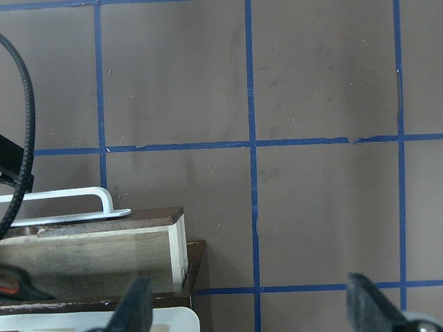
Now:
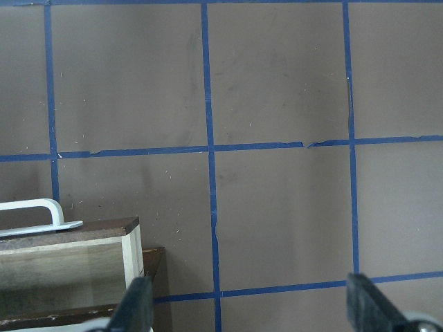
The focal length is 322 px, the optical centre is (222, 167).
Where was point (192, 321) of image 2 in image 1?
[232, 315]
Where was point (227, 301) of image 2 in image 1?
[267, 297]
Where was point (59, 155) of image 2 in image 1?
[108, 149]
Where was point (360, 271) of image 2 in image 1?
[406, 273]
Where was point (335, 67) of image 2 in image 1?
[384, 59]
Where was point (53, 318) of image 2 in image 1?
[106, 303]
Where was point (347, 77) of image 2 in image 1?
[397, 70]
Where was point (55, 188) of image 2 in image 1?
[103, 181]
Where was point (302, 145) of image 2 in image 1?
[347, 141]
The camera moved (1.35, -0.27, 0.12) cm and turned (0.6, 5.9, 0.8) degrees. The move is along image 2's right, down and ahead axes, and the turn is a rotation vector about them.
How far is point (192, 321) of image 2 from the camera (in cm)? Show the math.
Same point in image 1: (232, 315)
Lens distortion: small
Without the rotation = (232, 315) rotated by (-0.6, -5.9, -0.8) degrees = (201, 319)
Disparity in x = 201 - 192 = 9 px, too small to triangulate
Depth ≈ 52.1 cm
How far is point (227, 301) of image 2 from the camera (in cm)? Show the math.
Same point in image 1: (267, 297)
Lens distortion: small
Without the rotation = (267, 297) rotated by (-0.6, -5.9, -0.8) degrees = (235, 299)
Disparity in x = 235 - 227 = 8 px, too small to triangulate
Depth ≈ 52.6 cm
